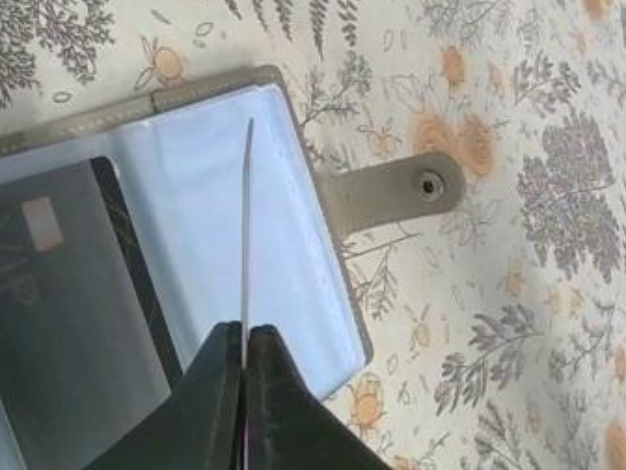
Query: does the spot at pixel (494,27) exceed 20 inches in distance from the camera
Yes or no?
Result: No
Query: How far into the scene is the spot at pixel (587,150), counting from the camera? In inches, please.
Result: ~19.6 inches
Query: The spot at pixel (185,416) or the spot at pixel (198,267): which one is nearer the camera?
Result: The spot at pixel (185,416)
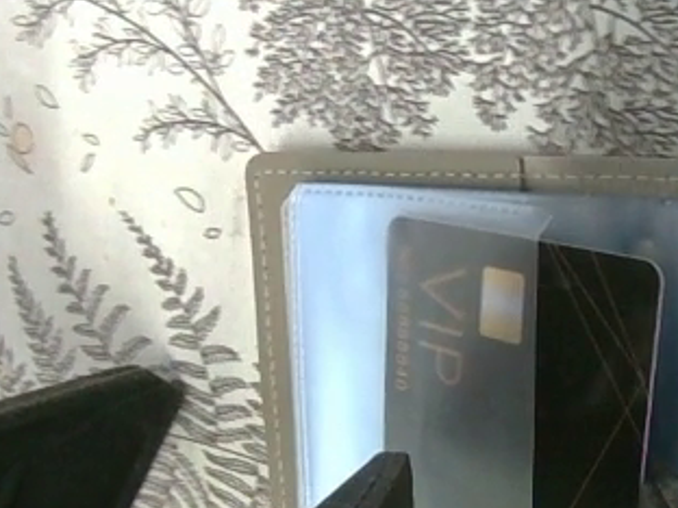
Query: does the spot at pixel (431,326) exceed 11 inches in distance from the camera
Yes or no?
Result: No
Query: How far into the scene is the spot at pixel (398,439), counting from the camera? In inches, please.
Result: ~6.4 inches
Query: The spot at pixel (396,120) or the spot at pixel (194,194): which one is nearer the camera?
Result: The spot at pixel (396,120)
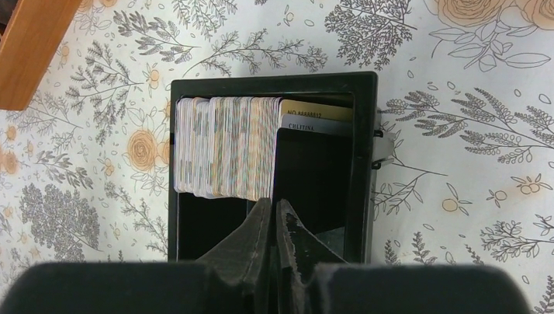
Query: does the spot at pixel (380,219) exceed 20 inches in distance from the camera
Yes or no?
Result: No
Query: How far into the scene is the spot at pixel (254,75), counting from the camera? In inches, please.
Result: ~10.4 inches
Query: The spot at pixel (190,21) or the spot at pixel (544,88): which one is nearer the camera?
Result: The spot at pixel (544,88)
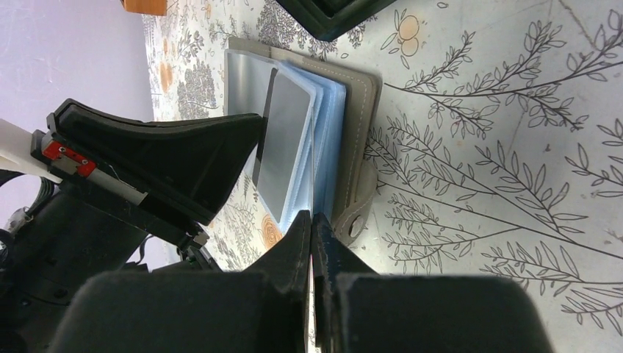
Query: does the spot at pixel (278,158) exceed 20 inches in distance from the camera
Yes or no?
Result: No
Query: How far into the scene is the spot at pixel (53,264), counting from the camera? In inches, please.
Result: ~6.4 inches
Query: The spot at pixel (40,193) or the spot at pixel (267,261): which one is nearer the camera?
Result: The spot at pixel (267,261)
